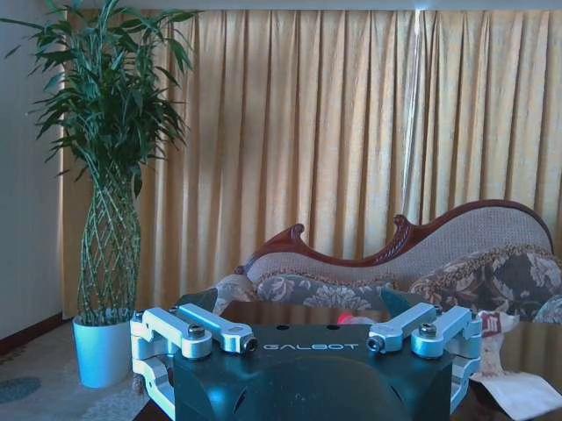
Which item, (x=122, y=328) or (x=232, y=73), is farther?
(x=232, y=73)

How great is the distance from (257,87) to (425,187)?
1375mm

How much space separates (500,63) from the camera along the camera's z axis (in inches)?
92.38

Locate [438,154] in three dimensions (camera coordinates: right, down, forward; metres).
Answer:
(1.090, -0.423, 2.402)

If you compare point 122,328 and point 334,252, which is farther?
point 334,252

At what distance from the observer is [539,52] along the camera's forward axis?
2.314 metres

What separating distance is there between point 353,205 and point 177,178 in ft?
4.214

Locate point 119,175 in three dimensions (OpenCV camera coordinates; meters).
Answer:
(-0.878, -0.214, 1.859)

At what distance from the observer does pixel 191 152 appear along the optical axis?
251.3 centimetres

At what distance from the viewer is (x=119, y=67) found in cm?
169.9

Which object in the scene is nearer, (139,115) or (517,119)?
(139,115)

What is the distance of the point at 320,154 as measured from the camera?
7.998ft

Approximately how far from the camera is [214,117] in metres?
2.489

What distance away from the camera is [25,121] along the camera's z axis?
2.231 metres

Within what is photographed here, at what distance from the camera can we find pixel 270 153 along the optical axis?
2.482m

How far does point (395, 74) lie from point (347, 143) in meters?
0.563

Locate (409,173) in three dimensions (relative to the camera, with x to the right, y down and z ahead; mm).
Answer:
(880, -292, 2386)

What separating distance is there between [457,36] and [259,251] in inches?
78.64

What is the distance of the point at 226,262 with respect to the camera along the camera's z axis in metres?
2.567

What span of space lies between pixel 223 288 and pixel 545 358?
50.68 inches

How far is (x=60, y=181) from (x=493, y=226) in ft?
9.467
